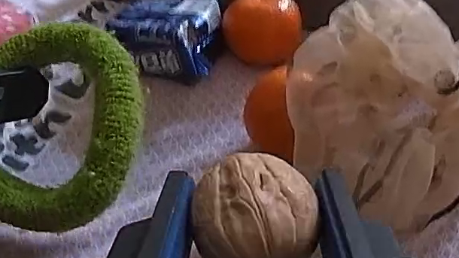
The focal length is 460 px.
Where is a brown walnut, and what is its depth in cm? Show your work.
Pixel: (255, 214)
Edges: (191, 217), (319, 217)
Size in the image = 319 - 191 = 128 px
True size: about 3.0 cm
Depth = focal length * true size / size in the image = 460 * 3.0 / 128 = 10.8 cm
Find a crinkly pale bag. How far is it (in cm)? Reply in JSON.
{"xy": [381, 96], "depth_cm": 15.5}
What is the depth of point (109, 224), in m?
0.166
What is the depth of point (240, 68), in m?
0.236
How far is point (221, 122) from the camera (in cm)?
20.9
